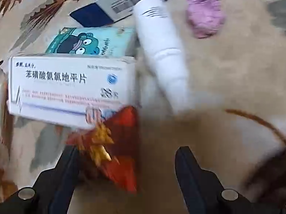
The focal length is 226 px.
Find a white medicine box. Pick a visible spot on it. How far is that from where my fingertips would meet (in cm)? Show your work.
Where the fingertips would meet: at (128, 154), depth ≈ 12.9 cm
White medicine box: at (72, 88), depth ≈ 15.2 cm
Ahead = object depth − fingertip depth = 15.2 − 12.9 = 2.3 cm
Right of the fingertips ≈ -3.9 cm
Down from the fingertips ≈ -3.9 cm
Straight-line distance = √(ahead² + right² + down²) = √(2.3² + (-3.9)² + (-3.9)²) = 6.0 cm
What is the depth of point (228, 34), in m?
0.145
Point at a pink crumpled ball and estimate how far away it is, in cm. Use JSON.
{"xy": [204, 15], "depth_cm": 14.4}
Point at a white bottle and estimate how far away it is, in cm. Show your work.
Position in the image: (163, 55)
Edge pixels: (146, 62), (184, 48)
Size in the image = √((184 − 146)² + (62 − 48)²) = 40 px
Actual size ≈ 2.7 cm
Depth = focal length × actual size / size in the image = 226 × 2.7 / 40 = 15.3 cm
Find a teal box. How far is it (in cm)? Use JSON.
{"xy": [90, 43], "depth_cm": 17.5}
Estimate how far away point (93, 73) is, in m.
0.145
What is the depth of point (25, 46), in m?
0.296
